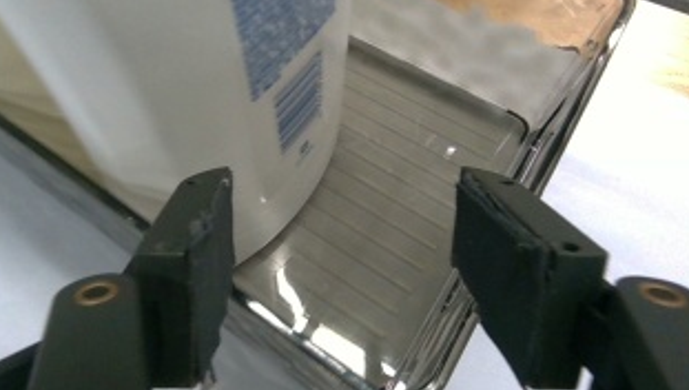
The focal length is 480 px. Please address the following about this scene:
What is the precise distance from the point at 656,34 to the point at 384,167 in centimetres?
19.7

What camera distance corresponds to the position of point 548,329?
3.00 inches

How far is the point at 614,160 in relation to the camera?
220mm

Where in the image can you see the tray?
(552, 120)

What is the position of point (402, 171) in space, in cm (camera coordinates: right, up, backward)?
(2.4, 1.0, -20.9)

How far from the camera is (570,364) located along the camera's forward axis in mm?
78

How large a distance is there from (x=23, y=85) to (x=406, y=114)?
6.02 inches

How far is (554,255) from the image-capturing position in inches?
2.89

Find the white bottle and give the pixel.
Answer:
(167, 45)

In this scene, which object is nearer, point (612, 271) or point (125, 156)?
point (125, 156)

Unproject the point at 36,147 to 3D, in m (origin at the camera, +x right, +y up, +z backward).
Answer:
(-0.080, 0.012, -0.117)

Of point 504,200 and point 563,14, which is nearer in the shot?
point 504,200

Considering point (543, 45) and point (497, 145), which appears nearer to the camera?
point (543, 45)

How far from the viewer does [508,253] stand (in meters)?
0.08

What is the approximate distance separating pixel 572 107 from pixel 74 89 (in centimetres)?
12.4

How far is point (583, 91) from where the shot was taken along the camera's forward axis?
0.14 metres

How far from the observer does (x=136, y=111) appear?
9.5cm

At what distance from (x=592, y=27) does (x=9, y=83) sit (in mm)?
191

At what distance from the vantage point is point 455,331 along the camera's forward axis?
86mm
